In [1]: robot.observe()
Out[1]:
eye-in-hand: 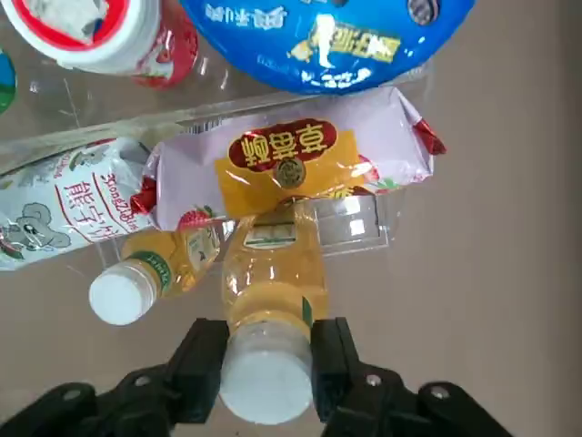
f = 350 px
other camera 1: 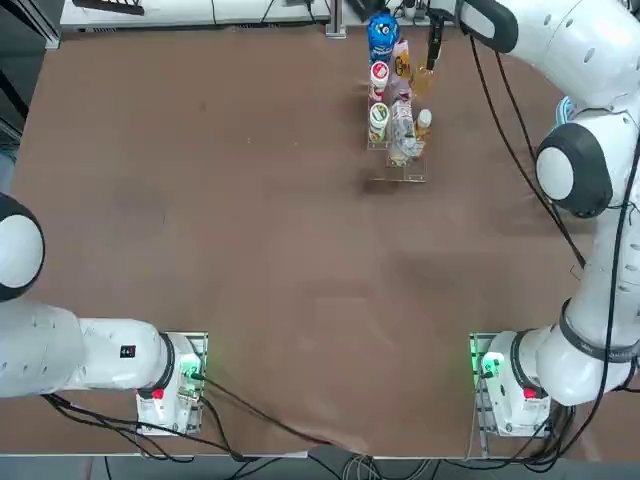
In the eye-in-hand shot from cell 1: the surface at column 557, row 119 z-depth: 35.6 cm
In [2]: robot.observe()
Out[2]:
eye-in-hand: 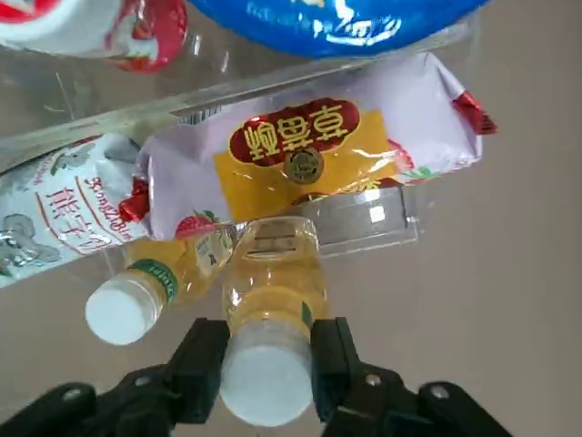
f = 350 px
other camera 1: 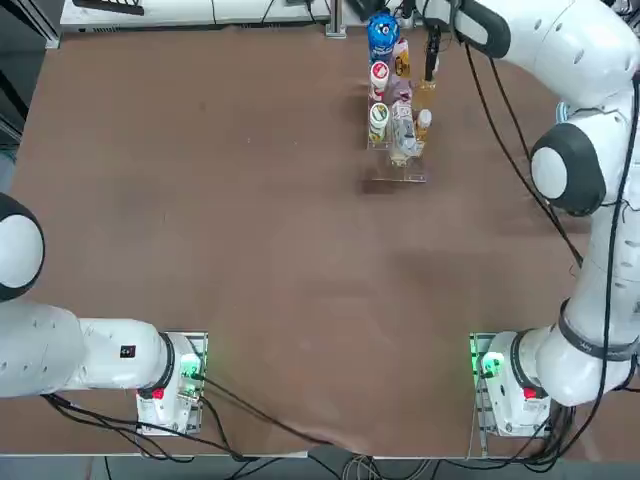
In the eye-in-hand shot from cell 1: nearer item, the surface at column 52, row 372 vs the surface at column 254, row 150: the surface at column 254, row 150
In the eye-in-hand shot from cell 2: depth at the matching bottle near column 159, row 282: 23.6 cm
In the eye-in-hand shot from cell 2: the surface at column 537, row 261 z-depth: 35.1 cm
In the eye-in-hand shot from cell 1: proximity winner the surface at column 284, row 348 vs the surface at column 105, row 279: the surface at column 284, row 348
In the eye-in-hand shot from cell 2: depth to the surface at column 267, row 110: 16.9 cm
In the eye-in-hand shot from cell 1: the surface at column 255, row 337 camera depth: 12.2 cm
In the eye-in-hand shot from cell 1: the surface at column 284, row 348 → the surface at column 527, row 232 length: 37.3 cm
